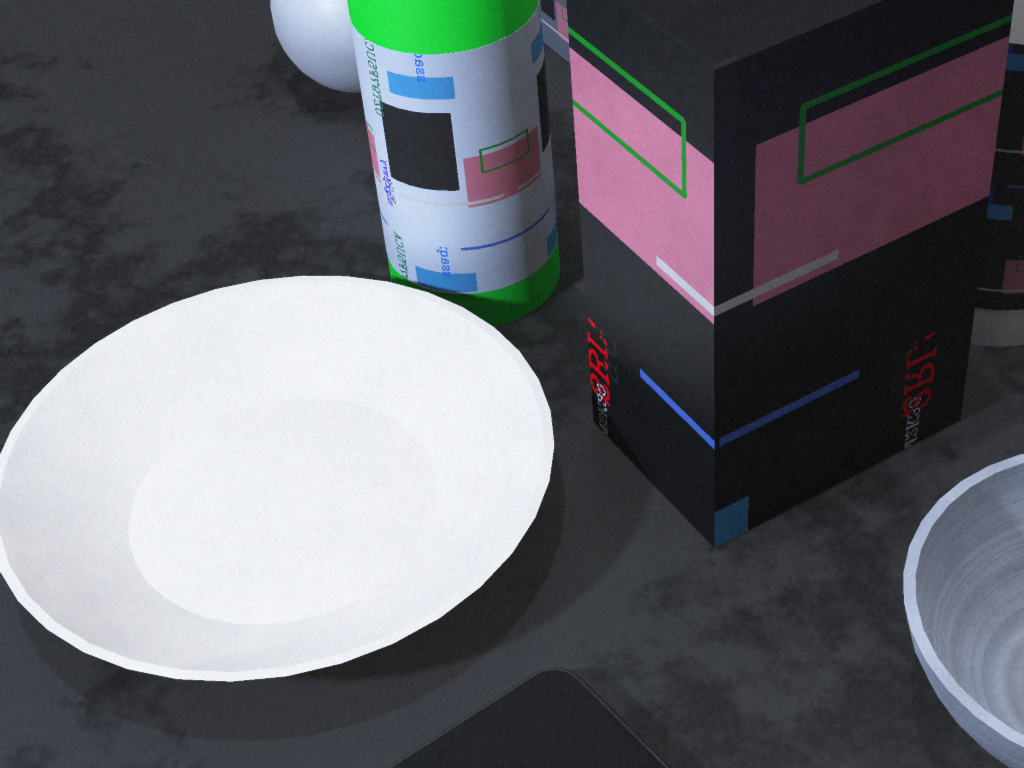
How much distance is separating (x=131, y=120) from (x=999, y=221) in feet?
1.118

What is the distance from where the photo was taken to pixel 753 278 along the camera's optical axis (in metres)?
0.451

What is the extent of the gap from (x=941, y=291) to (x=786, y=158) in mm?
89

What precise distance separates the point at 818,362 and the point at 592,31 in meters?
0.111

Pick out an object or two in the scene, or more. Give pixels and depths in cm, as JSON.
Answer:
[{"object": "plate", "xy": [272, 478], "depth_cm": 54.0}]

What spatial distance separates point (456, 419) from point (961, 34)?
0.626 ft

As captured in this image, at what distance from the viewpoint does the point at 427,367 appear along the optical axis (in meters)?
0.558

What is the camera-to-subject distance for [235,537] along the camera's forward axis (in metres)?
0.523

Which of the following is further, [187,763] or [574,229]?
[574,229]

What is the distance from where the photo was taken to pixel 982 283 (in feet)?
1.801

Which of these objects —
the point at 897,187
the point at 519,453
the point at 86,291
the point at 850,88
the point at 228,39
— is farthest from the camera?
the point at 228,39

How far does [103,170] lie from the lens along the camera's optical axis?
0.674 m

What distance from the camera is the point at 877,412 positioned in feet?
1.688

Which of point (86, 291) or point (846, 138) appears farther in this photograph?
point (86, 291)

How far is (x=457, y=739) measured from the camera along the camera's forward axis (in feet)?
1.506

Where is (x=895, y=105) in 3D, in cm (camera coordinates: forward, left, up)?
(44.2, -9.5, 6.9)

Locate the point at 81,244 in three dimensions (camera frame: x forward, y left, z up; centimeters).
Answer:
(64.1, 15.4, 5.0)

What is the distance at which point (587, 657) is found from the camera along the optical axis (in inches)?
19.13
